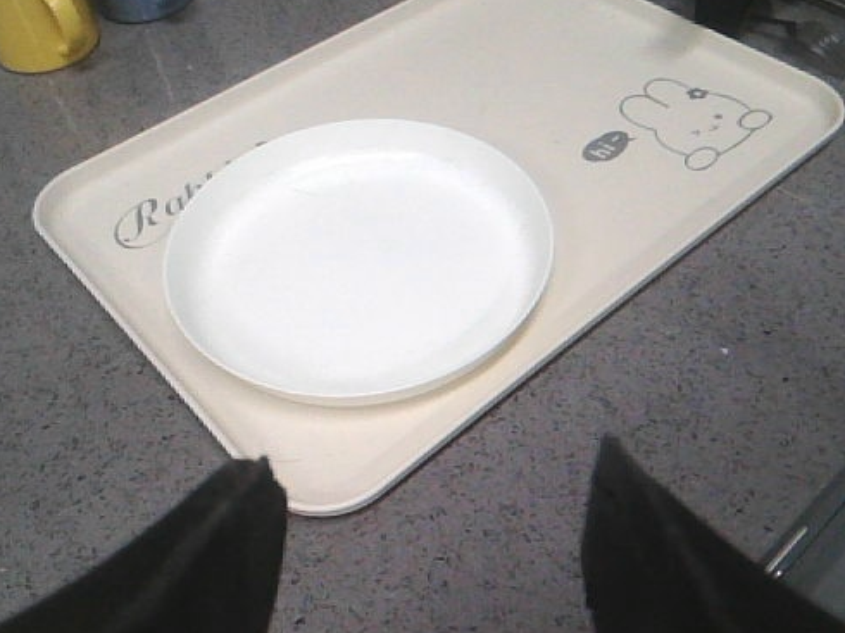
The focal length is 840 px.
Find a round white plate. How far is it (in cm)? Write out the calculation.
Location: (357, 259)
Edge pixels: (166, 261), (550, 261)
Size in pixels = 550 − 166 = 384 px
Real size ≈ 18.1 cm
Distance = focal length × real size ÷ size in pixels = 840 × 18.1 ÷ 384 = 39.6 cm
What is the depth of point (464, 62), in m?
0.522
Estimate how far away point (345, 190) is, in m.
0.447
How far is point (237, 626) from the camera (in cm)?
10.0
